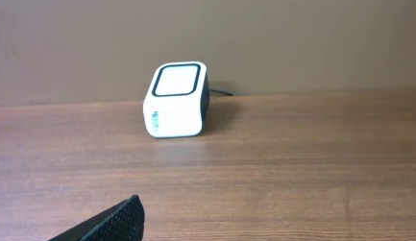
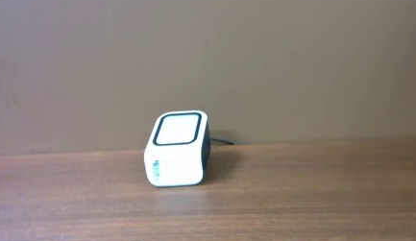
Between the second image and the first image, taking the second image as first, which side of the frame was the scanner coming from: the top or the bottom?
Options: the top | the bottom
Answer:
the bottom
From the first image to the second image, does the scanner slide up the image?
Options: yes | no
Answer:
no
